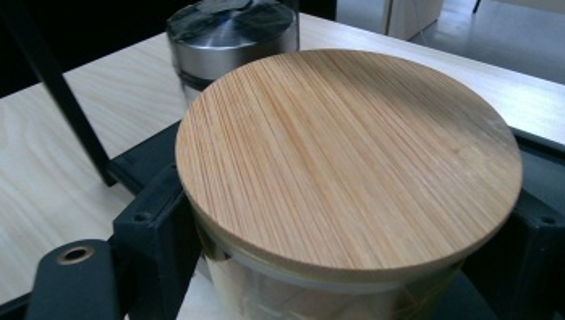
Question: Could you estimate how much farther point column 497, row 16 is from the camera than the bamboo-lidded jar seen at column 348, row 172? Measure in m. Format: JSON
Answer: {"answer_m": 2.000}

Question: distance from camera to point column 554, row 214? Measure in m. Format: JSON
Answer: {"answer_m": 0.068}

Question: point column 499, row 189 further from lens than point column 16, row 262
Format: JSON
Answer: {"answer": false}

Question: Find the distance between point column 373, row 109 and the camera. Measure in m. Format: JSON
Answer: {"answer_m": 0.079}

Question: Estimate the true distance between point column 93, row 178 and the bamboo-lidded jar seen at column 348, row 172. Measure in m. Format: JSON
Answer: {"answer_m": 0.237}

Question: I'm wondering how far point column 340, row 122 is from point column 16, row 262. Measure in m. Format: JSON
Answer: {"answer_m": 0.218}

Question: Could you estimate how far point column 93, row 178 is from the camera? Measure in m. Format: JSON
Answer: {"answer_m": 0.252}

